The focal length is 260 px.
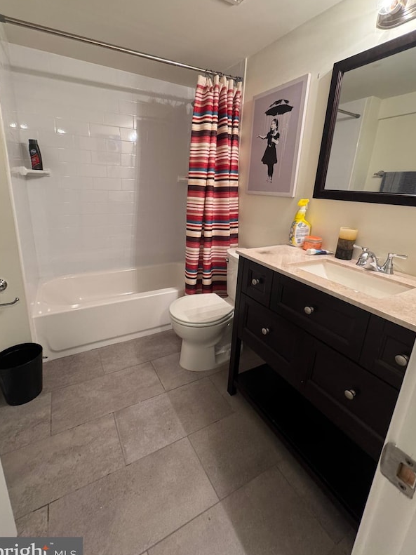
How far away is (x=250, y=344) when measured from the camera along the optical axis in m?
1.43

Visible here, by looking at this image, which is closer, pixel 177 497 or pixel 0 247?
pixel 177 497

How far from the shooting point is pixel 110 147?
2.35m

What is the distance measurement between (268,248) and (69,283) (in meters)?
1.90

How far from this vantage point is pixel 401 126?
116 centimetres

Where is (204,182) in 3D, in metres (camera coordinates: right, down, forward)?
(-0.03, -0.76, 2.03)

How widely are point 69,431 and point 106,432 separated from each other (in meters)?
0.20

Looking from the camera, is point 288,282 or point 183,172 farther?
point 183,172

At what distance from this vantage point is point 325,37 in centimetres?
140

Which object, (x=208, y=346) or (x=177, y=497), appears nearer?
(x=177, y=497)

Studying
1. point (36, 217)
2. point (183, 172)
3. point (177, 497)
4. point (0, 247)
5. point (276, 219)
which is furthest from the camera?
point (183, 172)

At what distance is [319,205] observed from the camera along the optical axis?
5.16 feet

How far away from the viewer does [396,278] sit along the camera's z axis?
3.81 ft

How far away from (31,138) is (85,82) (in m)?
0.65

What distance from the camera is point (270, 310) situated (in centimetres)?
127

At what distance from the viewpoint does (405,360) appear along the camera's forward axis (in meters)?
0.78

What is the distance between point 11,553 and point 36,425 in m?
0.62

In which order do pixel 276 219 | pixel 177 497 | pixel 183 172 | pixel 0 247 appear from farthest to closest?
pixel 183 172, pixel 276 219, pixel 0 247, pixel 177 497

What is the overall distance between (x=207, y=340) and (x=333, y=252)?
98 centimetres

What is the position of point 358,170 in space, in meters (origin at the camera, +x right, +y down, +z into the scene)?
(0.79, -0.57, 1.34)

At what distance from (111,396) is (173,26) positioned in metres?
2.35

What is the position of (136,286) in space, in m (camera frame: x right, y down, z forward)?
(-0.77, 0.09, 2.80)

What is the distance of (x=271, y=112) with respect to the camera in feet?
5.83
